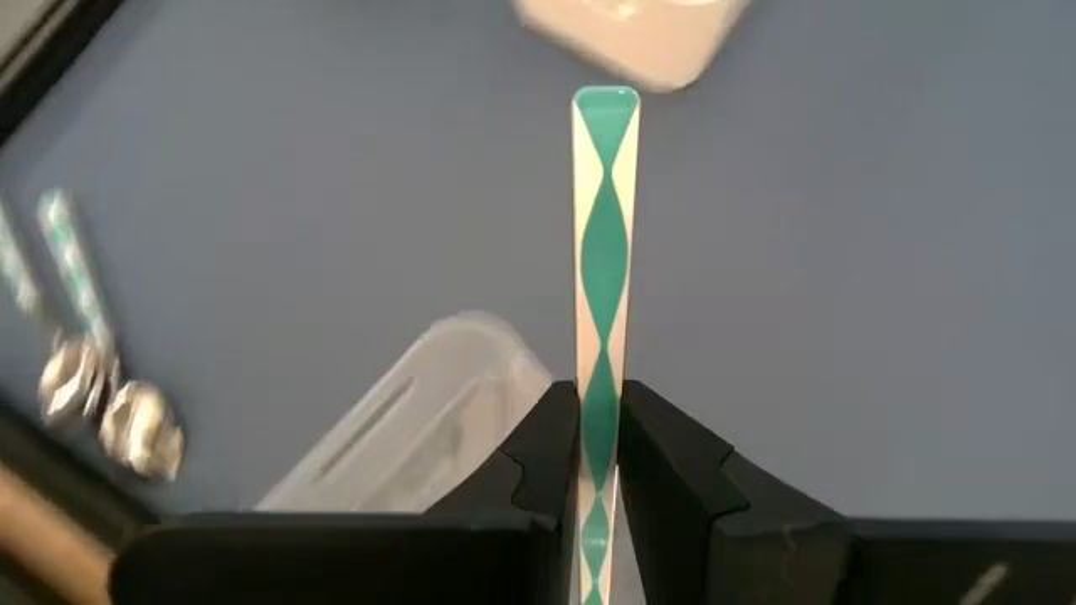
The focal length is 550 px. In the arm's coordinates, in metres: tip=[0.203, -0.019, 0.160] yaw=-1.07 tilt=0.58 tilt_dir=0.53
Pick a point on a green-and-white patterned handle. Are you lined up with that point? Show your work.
Green-and-white patterned handle: at (607, 219)
Where the gripper would land: (570, 421)
Offset right in the image ≈ 0.000 m
Offset up in the image ≈ 0.025 m
Image right, in the arm's axes = (cos(yaw), sin(yaw)) = (cos(-1.07), sin(-1.07)) = (0.480, -0.877)
Image up, in the arm's axes = (-sin(yaw), cos(yaw)) = (0.877, 0.480)
Move = offset right * image right + offset up * image up = 0.000 * (0.480, -0.877) + 0.025 * (0.877, 0.480) = (0.022, 0.012) m
Goal = tip + move = (0.203, -0.019) + (0.022, 0.012) = (0.225, -0.007) m
Distance to move = sqrt(0.022^2 + 0.012^2) = 0.025 m
Lined up (within 0.02 m)? 0.025 >= 0.02, so no
